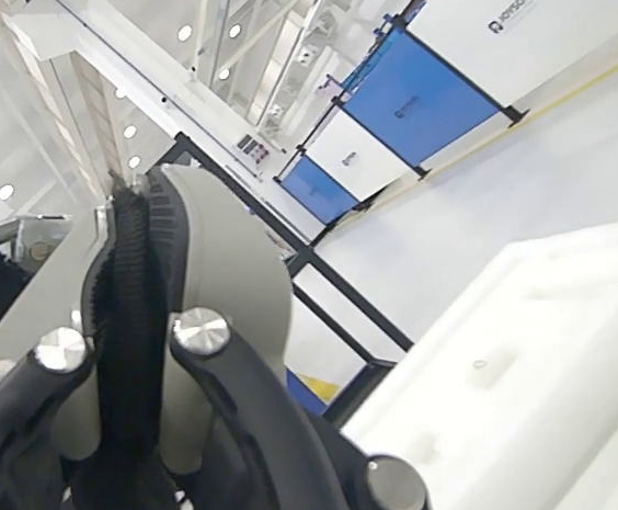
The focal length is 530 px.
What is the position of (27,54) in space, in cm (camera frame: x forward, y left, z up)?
(323.8, 193.1, 139.5)

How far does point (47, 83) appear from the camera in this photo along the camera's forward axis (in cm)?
356.5

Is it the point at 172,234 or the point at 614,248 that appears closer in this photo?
the point at 172,234

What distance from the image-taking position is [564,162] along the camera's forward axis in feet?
9.02

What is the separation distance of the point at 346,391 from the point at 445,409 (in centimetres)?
89.7

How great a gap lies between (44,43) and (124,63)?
550 millimetres

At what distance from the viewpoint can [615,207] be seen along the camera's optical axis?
208.6 cm

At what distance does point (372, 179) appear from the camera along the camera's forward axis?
5057 millimetres

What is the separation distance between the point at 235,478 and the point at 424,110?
450.8cm

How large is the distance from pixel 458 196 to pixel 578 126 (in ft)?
2.62

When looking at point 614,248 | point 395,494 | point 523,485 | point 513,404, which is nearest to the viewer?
point 395,494

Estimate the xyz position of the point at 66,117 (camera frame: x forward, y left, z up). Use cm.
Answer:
(415.3, 207.2, 116.3)

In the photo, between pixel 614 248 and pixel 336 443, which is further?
pixel 614 248

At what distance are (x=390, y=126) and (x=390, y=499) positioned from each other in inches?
186.56

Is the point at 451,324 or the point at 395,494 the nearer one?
the point at 395,494

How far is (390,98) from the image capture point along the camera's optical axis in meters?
4.44

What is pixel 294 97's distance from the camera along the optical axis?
531.4cm

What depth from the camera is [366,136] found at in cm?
478.4

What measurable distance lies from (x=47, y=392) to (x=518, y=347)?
1.440 ft

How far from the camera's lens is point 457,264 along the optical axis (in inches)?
107.40

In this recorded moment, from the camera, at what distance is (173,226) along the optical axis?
0.344 ft

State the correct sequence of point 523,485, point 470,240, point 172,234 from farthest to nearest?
1. point 470,240
2. point 523,485
3. point 172,234

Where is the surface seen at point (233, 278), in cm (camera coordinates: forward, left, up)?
(9.9, 1.4, -0.5)
